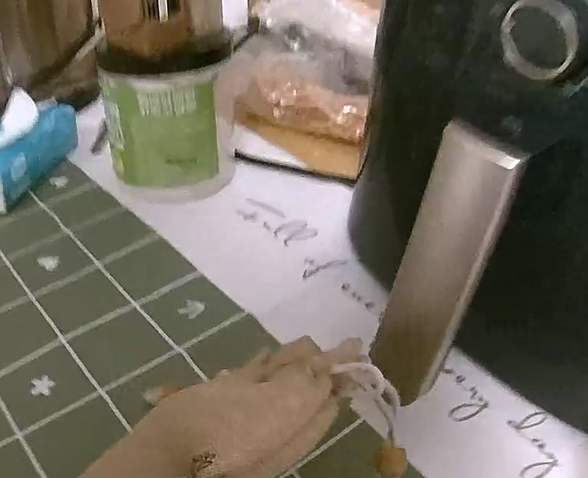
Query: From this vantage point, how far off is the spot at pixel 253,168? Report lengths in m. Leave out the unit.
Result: 0.469
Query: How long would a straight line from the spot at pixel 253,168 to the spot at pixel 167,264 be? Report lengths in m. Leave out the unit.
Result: 0.134
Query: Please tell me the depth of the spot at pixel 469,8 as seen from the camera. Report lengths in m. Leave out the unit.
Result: 0.224
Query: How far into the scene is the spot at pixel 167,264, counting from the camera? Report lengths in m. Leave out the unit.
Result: 0.368
